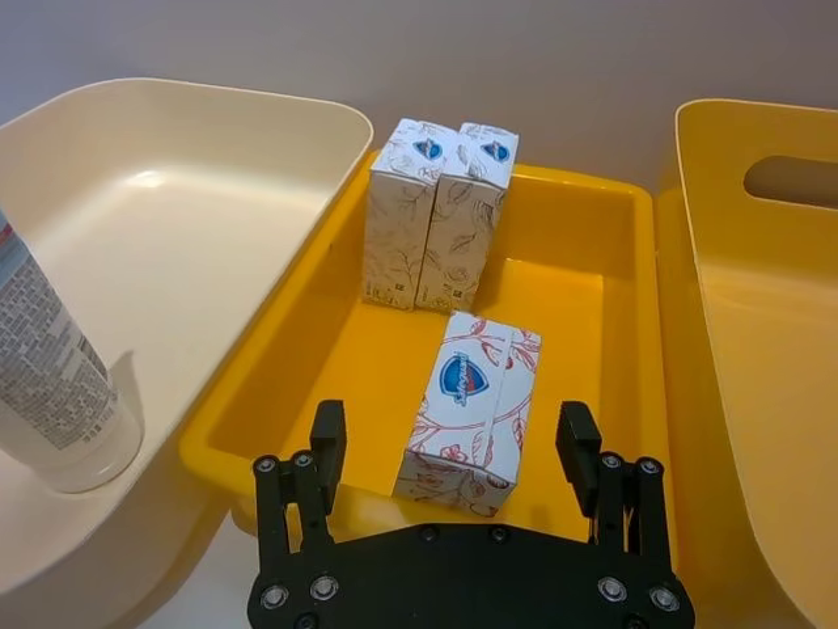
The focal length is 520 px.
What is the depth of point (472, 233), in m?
0.280
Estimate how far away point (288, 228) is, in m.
0.397
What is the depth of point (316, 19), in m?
0.336
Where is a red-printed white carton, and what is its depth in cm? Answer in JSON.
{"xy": [469, 408], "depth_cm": 16.4}
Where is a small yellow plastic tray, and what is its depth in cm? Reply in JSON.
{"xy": [568, 295], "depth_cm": 34.7}
